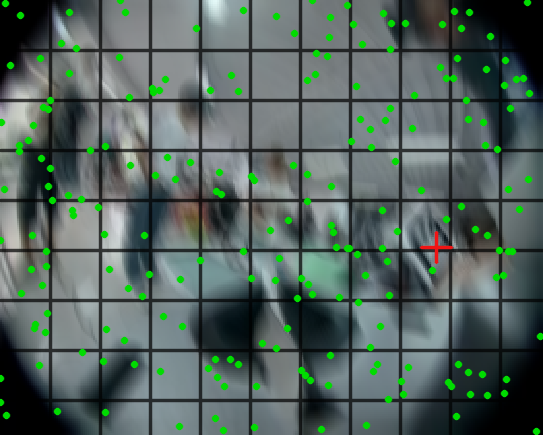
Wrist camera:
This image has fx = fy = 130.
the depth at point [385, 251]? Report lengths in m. approximately 0.13 meters
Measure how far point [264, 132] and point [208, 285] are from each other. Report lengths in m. approximately 3.69 meters
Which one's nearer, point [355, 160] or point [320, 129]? point [320, 129]
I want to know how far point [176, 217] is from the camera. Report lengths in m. approximately 2.04 meters
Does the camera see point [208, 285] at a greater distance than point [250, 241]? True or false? false
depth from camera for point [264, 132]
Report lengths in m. approximately 3.08 meters
